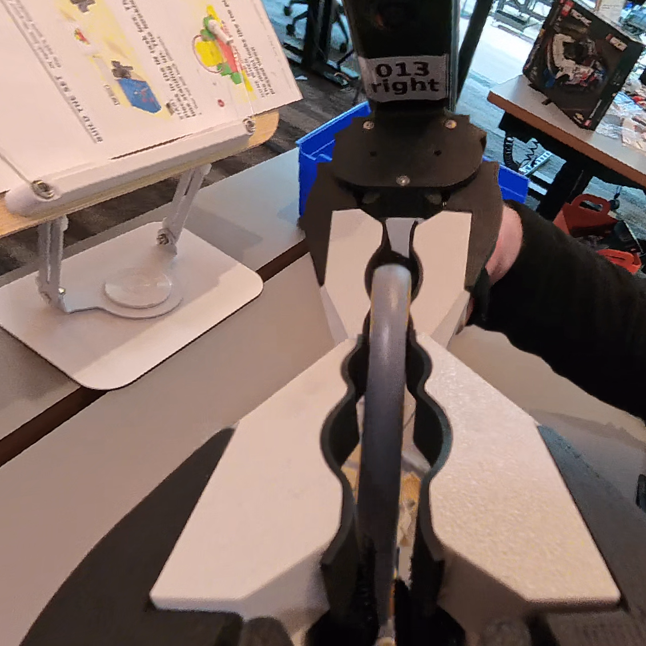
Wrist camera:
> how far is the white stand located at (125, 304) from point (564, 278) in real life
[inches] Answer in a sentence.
A string stretched from point (564, 278) to the white stand located at (125, 304) would measure 16.2 inches.
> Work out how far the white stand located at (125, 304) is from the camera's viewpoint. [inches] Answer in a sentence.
Looking through the camera, the white stand located at (125, 304) is about 19.8 inches away.
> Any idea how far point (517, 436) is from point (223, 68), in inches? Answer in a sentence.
Going straight from point (517, 436) to point (223, 68) covers 18.6 inches.
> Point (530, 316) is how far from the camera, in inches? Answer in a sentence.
In this image, the depth of point (530, 316) is roughly 12.6 inches.
